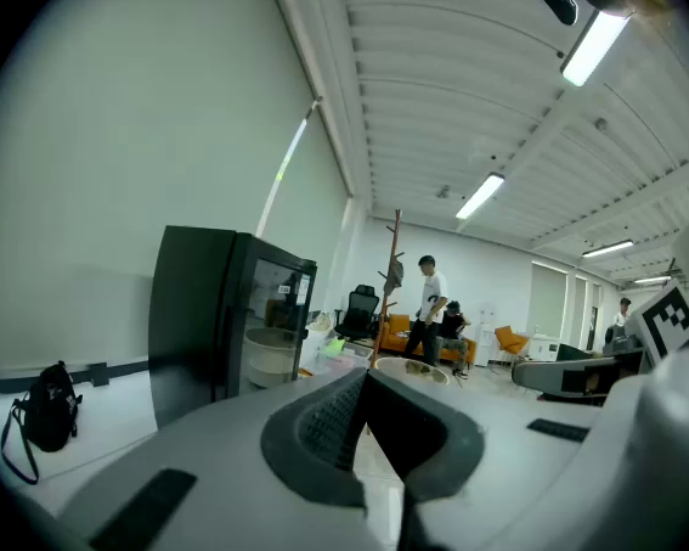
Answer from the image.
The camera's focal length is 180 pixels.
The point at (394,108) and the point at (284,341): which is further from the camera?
The point at (394,108)
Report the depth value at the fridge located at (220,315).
0.36 m
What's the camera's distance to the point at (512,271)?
3.23 m
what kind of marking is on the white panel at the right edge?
a black and white square marker
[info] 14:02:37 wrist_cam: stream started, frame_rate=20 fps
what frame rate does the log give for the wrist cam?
20 fps
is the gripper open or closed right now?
looks open
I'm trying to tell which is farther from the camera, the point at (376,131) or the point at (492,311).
The point at (492,311)
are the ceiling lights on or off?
they're on
